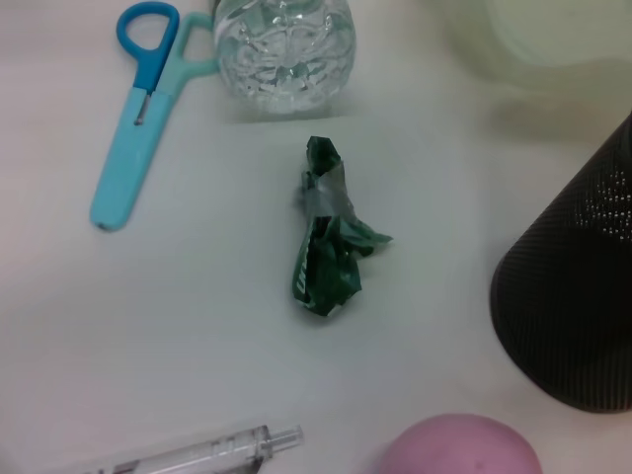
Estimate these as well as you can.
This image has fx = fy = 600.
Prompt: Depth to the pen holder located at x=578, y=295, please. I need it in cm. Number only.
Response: 19.1

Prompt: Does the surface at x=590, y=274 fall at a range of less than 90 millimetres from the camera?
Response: No

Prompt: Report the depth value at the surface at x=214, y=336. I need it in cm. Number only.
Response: 22.3

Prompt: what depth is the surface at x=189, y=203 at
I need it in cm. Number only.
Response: 24.9

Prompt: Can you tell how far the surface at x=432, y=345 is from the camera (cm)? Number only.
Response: 23.4

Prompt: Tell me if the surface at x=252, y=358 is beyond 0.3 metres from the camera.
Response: No

